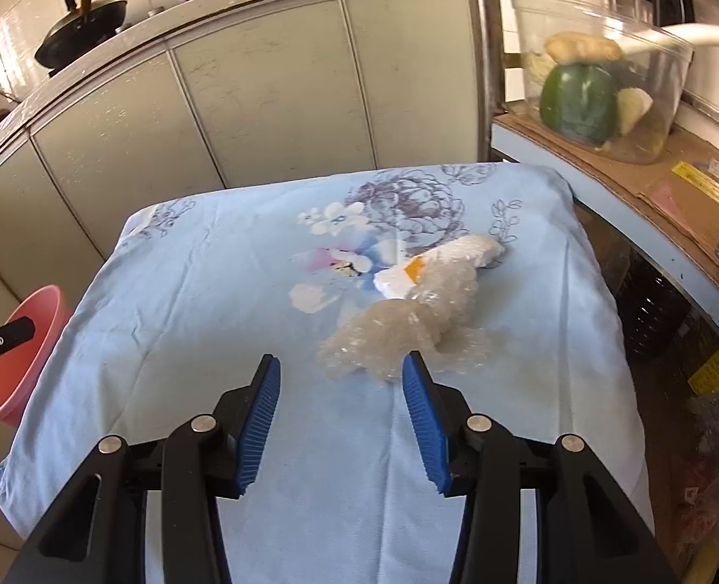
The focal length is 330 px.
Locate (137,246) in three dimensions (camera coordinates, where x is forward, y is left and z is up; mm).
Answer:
(330, 267, 52)

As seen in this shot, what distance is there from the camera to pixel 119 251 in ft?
1.064

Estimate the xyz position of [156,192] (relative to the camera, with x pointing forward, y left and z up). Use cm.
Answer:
(65.9, 48.8, 23.5)

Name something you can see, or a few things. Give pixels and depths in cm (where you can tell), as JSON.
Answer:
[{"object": "blue floral tablecloth", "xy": [211, 309], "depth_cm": 25.5}, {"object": "crumpled clear plastic wrap", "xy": [393, 335]}]

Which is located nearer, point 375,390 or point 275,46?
point 375,390

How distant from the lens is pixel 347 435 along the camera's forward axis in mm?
174

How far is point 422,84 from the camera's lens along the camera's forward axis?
2.448 feet

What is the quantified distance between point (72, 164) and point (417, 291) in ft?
2.665

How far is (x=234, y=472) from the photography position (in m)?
0.065

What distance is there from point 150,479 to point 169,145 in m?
0.760

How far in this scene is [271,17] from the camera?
0.501 meters

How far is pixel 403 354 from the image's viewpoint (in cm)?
17.0

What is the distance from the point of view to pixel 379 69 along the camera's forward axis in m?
0.680

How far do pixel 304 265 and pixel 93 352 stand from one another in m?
0.229

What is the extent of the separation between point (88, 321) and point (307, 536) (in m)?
0.309

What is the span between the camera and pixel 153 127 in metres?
0.556

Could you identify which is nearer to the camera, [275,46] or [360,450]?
[360,450]

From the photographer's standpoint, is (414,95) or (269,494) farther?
(414,95)
